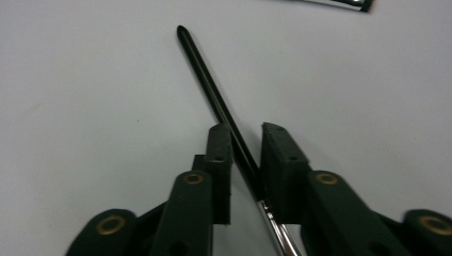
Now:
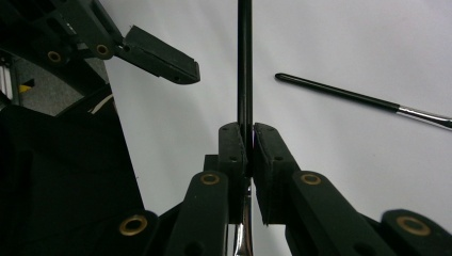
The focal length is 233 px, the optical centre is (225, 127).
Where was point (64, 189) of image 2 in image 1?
out of view
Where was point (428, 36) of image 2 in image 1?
out of view
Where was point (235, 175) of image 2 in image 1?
on the gripper
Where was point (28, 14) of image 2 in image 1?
moved
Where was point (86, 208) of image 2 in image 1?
out of view
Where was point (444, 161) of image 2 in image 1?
[358, 46]
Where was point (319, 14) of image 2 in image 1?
out of view
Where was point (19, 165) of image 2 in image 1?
out of view
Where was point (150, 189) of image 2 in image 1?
out of view
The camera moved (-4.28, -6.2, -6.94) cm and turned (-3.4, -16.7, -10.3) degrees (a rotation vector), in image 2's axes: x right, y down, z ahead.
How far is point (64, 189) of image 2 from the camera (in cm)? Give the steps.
Match in image 1: out of view, so can't triangulate
Depth ≈ 23.3 cm
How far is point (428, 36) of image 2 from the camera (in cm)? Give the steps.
Match in image 1: out of view, so can't triangulate
Depth ≈ 19.8 cm
